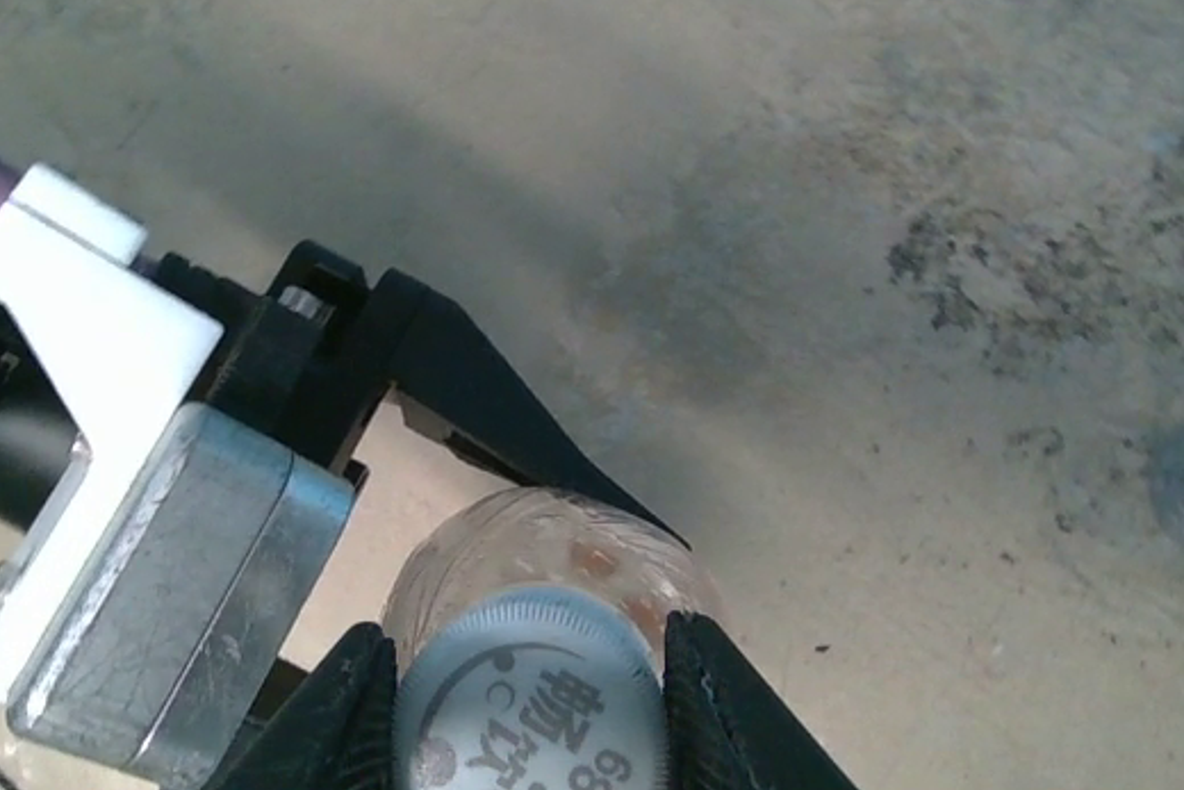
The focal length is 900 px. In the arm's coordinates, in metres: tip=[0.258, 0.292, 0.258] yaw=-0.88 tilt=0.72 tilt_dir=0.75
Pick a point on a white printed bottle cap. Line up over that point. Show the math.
White printed bottle cap: pixel (531, 711)
Going straight down, the gripper lands at: (533, 667)
Offset right in the image ≈ 0.001 m
Offset up in the image ≈ -0.002 m
Image right, in the arm's axes = (cos(yaw), sin(yaw)) = (cos(-0.88), sin(-0.88)) = (0.637, -0.771)
Image up, in the arm's axes = (-sin(yaw), cos(yaw)) = (0.771, 0.637)
Move = offset right * image right + offset up * image up = 0.001 * (0.637, -0.771) + (-0.002) * (0.771, 0.637) = (-0.001, -0.002) m
Goal = tip + move = (0.258, 0.292) + (-0.001, -0.002) = (0.257, 0.290) m
Distance to move = sqrt((-0.001)^2 + (-0.002)^2) = 0.002 m
Lined up already (within 0.02 m)? 0.002 < 0.02, so yes
